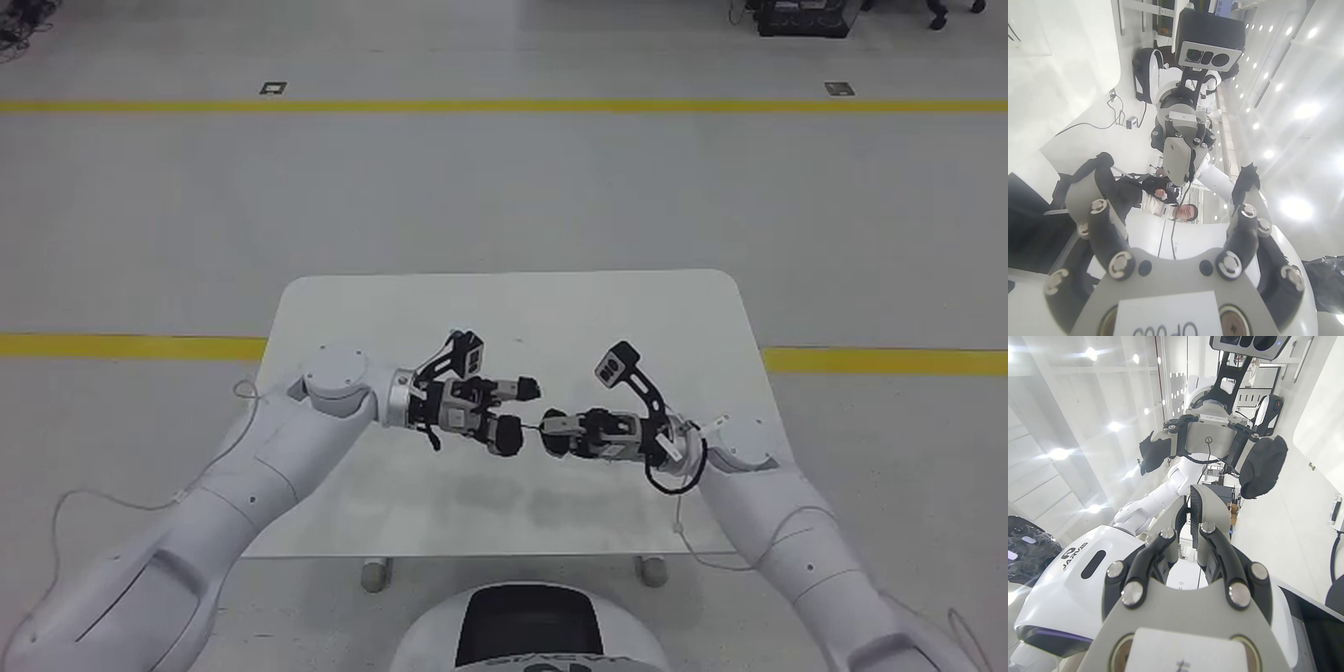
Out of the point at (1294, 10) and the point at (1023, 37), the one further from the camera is the point at (1294, 10).
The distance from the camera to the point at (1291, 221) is 360 cm.
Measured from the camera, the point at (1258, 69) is 518 cm away.
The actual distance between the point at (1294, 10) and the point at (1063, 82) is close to 708 cm.
